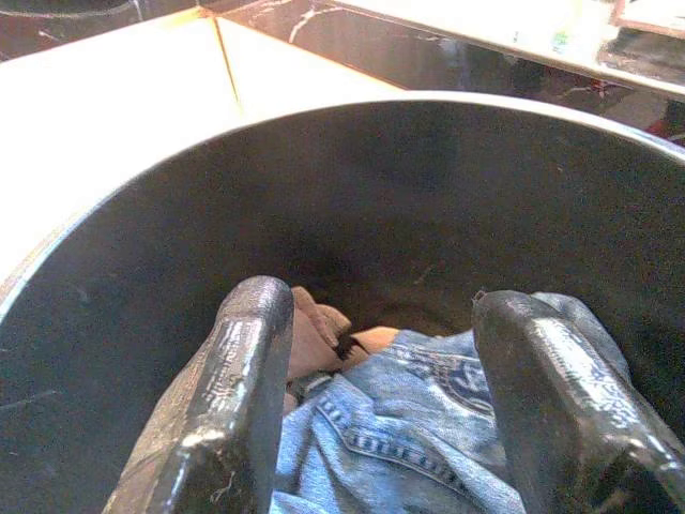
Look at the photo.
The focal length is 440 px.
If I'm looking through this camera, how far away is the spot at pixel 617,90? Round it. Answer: Around 40 cm.
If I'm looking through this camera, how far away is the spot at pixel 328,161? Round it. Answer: Around 25 cm.
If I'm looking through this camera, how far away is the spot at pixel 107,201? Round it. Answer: Around 20 cm.
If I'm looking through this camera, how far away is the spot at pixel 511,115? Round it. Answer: Around 21 cm.
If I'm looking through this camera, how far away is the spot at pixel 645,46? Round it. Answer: Around 40 cm.
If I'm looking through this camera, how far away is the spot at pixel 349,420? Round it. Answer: Around 25 cm.
